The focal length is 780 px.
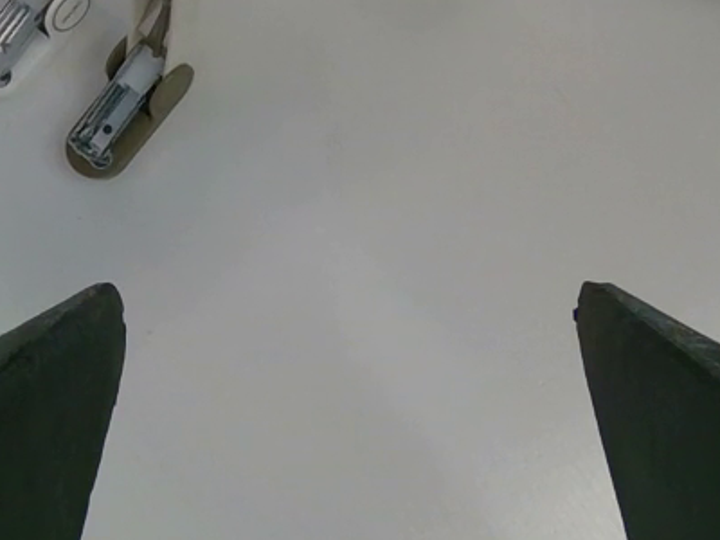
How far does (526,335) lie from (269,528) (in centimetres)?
13.5

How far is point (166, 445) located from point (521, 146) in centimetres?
19.8

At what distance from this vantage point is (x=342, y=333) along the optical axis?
1.093 feet

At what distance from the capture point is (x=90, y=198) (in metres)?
0.340

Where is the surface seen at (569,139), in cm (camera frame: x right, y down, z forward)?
(8.9, -5.6, 32.8)

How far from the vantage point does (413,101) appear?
0.332m

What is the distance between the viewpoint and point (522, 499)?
1.077ft

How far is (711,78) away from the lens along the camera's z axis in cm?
32.4

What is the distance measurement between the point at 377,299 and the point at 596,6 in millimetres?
158

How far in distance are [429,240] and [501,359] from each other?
58mm

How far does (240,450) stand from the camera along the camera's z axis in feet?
1.100

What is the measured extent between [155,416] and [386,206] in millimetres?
134

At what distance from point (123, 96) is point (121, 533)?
18.6 centimetres

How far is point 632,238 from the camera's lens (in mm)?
326

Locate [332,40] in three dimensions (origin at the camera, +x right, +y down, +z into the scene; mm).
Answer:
(-12, -101, 334)

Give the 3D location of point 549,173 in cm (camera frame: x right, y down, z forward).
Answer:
(8.1, -4.1, 32.8)

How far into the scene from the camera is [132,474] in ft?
1.110

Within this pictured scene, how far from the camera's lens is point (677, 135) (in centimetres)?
32.5
